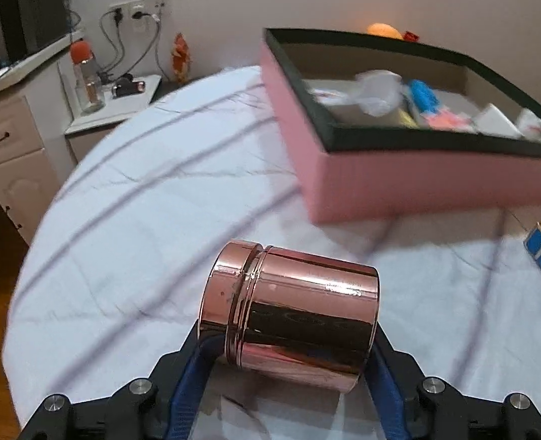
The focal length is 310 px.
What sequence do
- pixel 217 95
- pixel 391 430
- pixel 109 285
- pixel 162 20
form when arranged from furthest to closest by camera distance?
pixel 162 20 → pixel 217 95 → pixel 109 285 → pixel 391 430

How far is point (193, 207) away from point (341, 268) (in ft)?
0.339

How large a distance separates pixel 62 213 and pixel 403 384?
0.207 m

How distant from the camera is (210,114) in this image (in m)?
0.254

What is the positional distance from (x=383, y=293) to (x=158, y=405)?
10.8cm

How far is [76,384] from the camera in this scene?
9.6 cm

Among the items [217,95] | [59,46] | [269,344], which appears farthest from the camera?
[59,46]

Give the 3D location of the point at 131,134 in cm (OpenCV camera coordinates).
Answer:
(-11.5, -7.3, 23.4)

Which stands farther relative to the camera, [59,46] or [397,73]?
[59,46]

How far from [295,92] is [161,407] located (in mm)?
180

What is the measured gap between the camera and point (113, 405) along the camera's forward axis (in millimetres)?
62

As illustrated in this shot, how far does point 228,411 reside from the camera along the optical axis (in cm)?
9.6

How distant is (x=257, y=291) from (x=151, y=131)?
19.8cm

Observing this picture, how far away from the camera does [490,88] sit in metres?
0.291

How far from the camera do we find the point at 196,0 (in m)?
0.934

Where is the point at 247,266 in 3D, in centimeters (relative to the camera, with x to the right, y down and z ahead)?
(-0.7, 1.4, 9.4)

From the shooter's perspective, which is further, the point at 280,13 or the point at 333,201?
the point at 280,13

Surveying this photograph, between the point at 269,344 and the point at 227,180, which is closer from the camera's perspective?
the point at 269,344

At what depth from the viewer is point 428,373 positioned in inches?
4.13

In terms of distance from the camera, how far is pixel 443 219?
17.1cm

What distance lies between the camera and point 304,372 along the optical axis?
0.291 feet

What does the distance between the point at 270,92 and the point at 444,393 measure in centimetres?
26.7

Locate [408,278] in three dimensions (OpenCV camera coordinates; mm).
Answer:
(68, 28, 141)
